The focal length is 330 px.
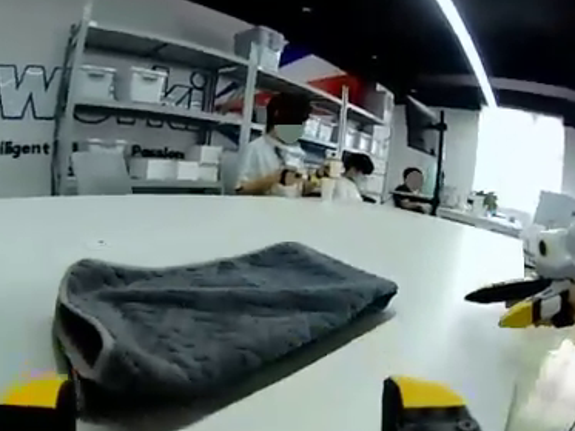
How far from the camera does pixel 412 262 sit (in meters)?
0.665

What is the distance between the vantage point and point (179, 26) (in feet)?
8.859

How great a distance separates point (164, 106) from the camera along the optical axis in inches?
82.40

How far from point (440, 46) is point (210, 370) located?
5.000 meters

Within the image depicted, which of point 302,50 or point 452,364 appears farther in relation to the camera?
point 302,50

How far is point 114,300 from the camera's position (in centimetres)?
24.6

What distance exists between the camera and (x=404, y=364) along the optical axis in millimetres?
271

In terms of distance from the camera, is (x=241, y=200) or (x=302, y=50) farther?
(x=302, y=50)

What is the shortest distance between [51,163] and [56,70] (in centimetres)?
79.4

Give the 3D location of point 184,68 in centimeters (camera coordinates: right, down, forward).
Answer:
(-96.1, -145.5, 282.5)

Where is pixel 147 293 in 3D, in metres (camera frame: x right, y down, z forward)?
(-0.123, 0.068, 0.261)

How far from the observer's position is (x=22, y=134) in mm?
1841

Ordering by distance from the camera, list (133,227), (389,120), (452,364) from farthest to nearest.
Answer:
1. (389,120)
2. (133,227)
3. (452,364)

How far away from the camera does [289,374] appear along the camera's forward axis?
0.240 metres

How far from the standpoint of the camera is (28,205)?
2.238 ft

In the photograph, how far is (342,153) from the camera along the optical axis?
4108 mm

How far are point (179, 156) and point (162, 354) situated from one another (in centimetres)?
305.3

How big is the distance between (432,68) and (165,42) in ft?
14.324

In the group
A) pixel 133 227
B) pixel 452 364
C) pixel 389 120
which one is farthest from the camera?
pixel 389 120

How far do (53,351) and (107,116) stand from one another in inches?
107.14

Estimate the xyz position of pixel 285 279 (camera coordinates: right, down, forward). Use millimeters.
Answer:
(-1, 73, 367)

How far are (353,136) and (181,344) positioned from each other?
14.264 ft

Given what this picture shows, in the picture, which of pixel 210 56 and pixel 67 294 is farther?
pixel 210 56
